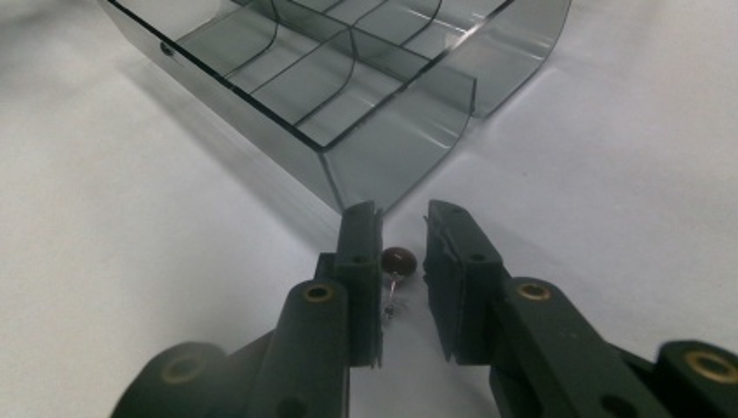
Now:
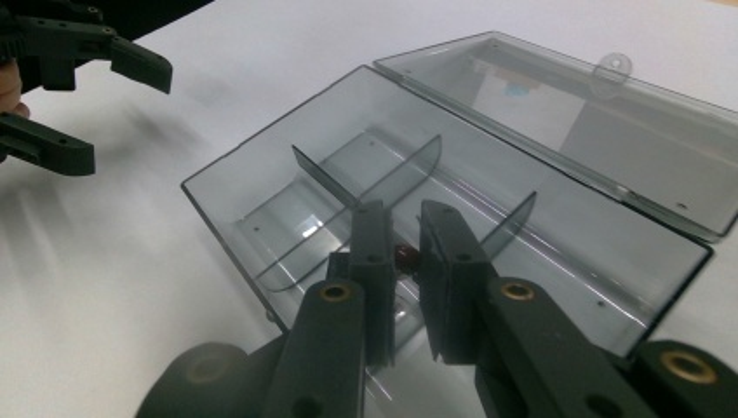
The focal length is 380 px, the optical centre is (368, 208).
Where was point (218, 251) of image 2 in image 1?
[138, 76]
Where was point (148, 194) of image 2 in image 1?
[68, 45]
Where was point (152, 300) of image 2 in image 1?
[67, 119]
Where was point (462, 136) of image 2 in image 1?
out of view
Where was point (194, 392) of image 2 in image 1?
on the gripper
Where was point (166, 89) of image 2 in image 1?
out of view
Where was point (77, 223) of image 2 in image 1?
out of view
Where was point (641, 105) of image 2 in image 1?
out of view
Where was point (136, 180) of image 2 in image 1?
[55, 37]
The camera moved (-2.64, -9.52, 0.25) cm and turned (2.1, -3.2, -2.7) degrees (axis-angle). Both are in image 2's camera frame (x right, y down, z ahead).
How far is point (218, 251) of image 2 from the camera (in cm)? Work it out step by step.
Match in image 1: (138, 76)
Lens distortion: small
Corrected for the turn = (138, 76) rotated by (-2.1, 3.2, 2.7) degrees = (174, 85)
Shift in y = 85 - 251 = -166 px
Pixels from centre = 85 - 208 = -123 px
Depth = (focal length * move down - pixels from centre * move ahead) / shift = (380 * (-9.52) - (-123) * 0.25) / (-166) = (-3617.6 - (-30.75)) / (-166) = -3586.85 / (-166) = 21.6 cm
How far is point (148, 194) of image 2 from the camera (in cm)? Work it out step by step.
Match in image 1: (68, 45)
Lens distortion: small
Corrected for the turn = (68, 45) rotated by (-2.1, 3.2, 2.7) degrees = (112, 55)
Shift in y = 55 - 194 = -139 px
Pixels from centre = 55 - 208 = -153 px
Depth = (focal length * move down - pixels from centre * move ahead) / shift = (380 * (-9.52) - (-153) * 0.25) / (-139) = (-3617.6 - (-38.25)) / (-139) = -3579.35 / (-139) = 25.8 cm
